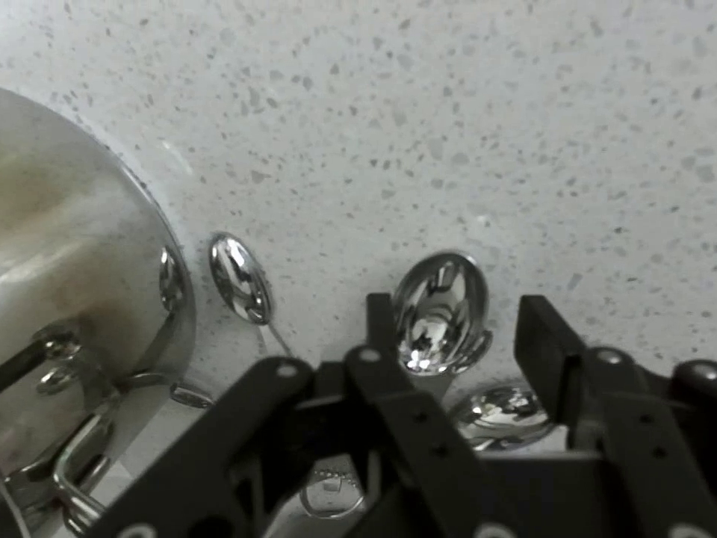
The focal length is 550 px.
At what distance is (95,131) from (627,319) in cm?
19.7

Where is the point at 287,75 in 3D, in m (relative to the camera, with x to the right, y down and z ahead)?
(-0.022, -0.059, 0.168)

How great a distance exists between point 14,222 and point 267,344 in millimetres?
107

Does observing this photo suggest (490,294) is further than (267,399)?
Yes

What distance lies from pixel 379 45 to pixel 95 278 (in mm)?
112

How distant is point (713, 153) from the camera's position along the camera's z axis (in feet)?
0.468

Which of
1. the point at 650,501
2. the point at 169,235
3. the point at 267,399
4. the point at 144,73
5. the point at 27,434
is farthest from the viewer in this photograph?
the point at 169,235

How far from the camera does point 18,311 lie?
149 millimetres

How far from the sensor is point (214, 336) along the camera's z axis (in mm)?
242

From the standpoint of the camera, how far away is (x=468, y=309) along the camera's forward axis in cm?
17.9

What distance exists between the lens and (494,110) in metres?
0.154

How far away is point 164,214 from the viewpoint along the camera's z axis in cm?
21.5

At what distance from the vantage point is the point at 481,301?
18.1 cm

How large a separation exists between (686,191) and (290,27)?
0.392 ft

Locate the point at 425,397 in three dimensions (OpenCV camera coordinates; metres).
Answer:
(0.013, 0.024, 0.103)

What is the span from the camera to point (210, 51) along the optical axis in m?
0.172

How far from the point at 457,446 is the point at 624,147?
0.102 metres

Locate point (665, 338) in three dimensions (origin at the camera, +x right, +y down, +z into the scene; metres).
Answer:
(0.097, 0.022, 0.174)

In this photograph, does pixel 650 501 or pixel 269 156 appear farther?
pixel 269 156

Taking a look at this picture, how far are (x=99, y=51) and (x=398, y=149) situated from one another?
0.107 metres

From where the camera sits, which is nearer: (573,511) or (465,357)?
(573,511)

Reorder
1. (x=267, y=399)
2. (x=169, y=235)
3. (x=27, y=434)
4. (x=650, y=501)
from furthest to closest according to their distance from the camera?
(x=169, y=235)
(x=27, y=434)
(x=267, y=399)
(x=650, y=501)

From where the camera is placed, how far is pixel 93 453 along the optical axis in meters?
0.173
